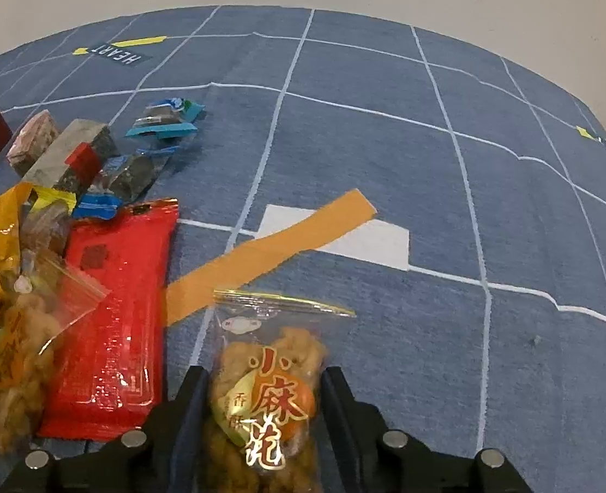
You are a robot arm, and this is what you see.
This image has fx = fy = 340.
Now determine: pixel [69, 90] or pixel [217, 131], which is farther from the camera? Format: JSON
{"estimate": "pixel [69, 90]"}
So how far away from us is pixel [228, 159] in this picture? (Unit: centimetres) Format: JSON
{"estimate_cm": 18.7}
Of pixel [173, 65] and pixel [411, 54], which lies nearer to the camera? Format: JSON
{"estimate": "pixel [173, 65]"}
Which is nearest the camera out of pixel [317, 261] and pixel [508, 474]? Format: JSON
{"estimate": "pixel [508, 474]"}
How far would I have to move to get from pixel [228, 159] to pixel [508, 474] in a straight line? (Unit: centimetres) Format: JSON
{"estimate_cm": 19.2}
